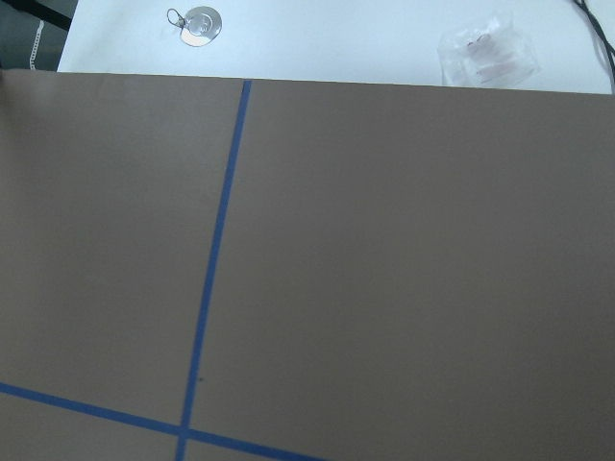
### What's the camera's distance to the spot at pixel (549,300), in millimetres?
419 mm or so.

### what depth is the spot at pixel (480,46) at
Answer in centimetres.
Roughly 57.9 cm.

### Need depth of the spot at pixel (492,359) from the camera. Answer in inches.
I'd estimate 16.5 in.

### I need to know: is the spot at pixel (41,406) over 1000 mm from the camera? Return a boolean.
false

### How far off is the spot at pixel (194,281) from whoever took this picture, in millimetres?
I'd say 490 mm.

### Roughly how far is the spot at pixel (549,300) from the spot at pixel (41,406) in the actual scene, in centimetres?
roughly 54.9 cm

